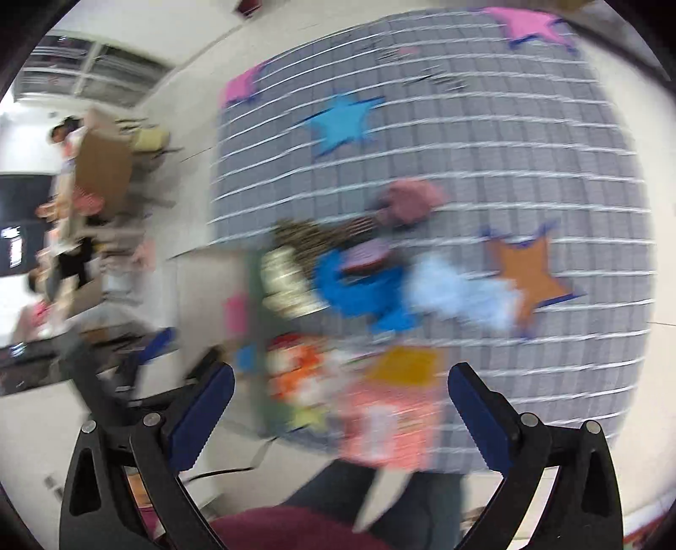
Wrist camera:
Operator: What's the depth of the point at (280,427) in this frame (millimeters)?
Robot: approx. 363 millimetres
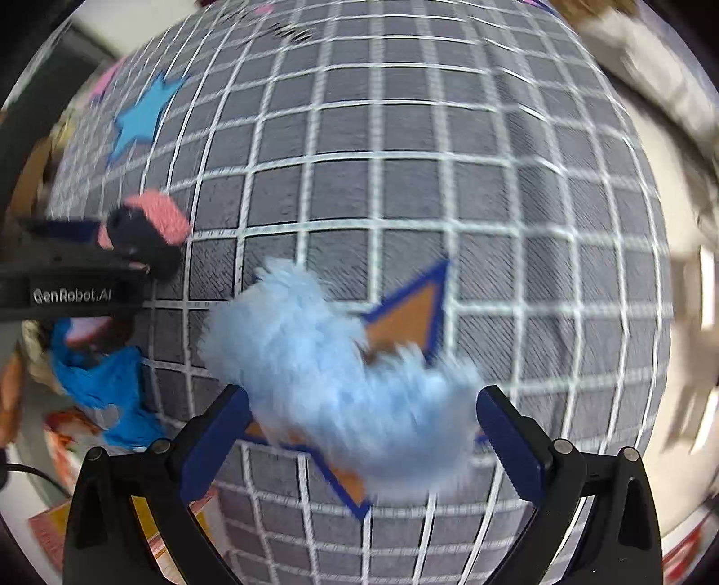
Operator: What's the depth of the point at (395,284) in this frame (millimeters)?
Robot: approx. 146 millimetres
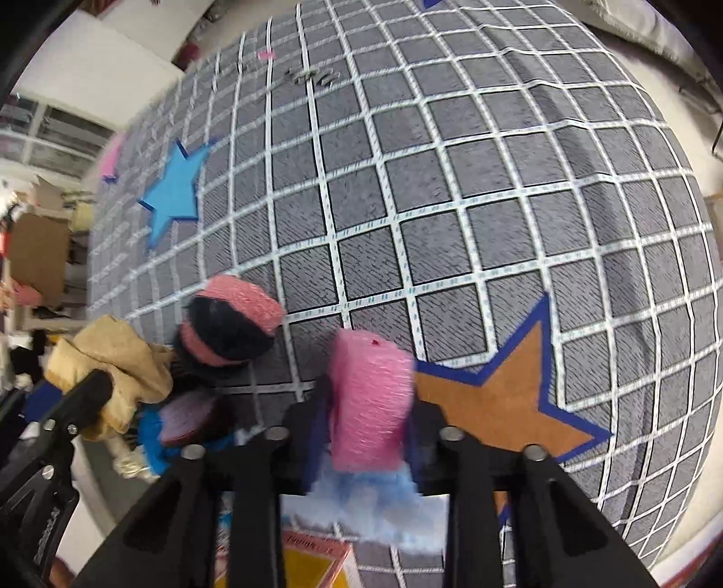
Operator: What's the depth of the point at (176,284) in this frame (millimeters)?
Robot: approx. 221 millimetres
